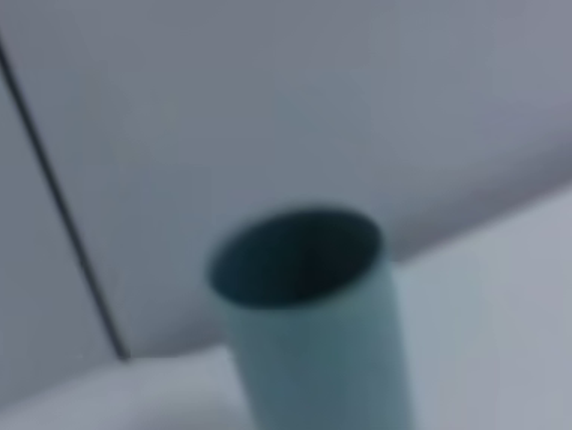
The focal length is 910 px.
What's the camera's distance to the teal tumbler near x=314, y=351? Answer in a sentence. The teal tumbler near x=314, y=351 has a depth from the camera of 353 mm.
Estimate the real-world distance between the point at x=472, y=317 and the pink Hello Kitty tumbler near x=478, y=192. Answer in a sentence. I don't see the pink Hello Kitty tumbler anywhere in the frame.
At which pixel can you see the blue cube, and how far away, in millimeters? The camera can't see the blue cube from here.
